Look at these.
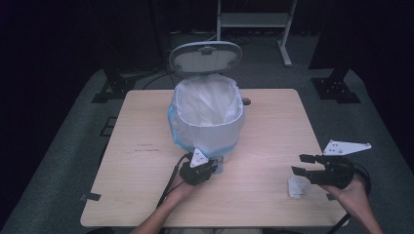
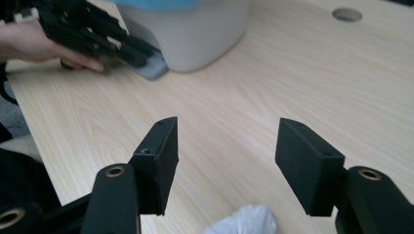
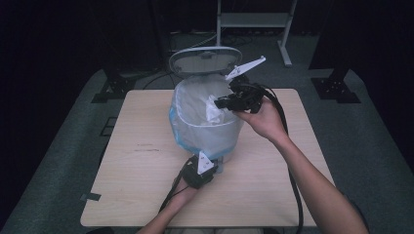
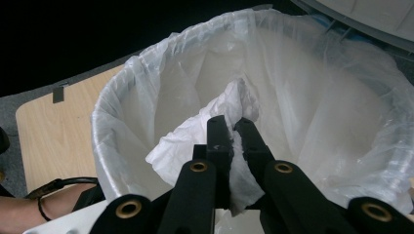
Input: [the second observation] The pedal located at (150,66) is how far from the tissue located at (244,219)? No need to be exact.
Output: 10 in
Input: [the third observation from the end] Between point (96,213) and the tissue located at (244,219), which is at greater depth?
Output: the tissue located at (244,219)
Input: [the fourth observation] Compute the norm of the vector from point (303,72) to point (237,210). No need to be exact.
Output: 7 in
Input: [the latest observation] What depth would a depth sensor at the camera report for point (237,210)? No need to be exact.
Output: 3 in
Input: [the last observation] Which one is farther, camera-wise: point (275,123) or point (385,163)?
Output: point (275,123)
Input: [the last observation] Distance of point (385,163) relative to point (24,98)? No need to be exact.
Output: 63 in
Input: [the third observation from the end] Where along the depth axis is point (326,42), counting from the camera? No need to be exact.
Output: 13 in
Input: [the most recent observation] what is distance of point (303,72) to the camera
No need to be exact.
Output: 8 in
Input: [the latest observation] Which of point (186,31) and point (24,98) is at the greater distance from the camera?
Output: point (24,98)
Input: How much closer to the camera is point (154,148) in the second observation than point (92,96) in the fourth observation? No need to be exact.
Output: 15 in
